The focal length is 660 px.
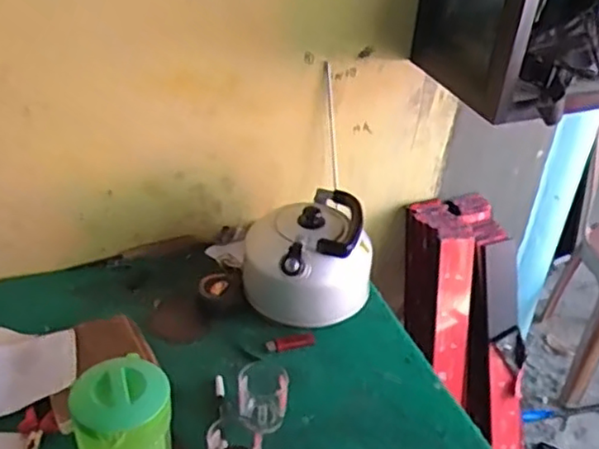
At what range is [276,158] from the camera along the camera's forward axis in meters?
1.275

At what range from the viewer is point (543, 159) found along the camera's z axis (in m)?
1.508

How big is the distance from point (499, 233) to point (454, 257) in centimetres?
12.8

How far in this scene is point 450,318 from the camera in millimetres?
1394

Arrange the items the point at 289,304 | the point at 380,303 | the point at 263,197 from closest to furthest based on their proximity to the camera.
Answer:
the point at 289,304 → the point at 380,303 → the point at 263,197

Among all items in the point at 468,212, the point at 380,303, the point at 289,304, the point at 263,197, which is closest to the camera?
the point at 289,304

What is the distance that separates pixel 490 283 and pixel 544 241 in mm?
360

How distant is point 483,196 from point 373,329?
55.1 centimetres

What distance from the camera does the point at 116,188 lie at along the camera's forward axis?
47.70 inches

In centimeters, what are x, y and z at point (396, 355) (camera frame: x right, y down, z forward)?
(15.9, 21.3, 105.4)

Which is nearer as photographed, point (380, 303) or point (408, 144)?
point (380, 303)

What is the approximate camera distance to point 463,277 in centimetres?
137.3

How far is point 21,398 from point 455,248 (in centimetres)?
85.5

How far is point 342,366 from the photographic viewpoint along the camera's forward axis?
103.3 centimetres

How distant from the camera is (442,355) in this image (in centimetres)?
141.8

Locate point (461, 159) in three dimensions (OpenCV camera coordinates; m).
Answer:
(0.350, -0.139, 1.419)

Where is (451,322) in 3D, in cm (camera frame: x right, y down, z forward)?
(32.7, 21.1, 139.6)

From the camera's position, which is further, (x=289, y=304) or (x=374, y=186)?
(x=374, y=186)

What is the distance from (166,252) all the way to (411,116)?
1.791 ft

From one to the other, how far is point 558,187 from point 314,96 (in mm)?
724

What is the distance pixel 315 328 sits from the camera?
108.5 centimetres

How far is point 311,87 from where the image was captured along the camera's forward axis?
3.958 ft

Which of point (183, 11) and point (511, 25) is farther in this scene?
point (183, 11)
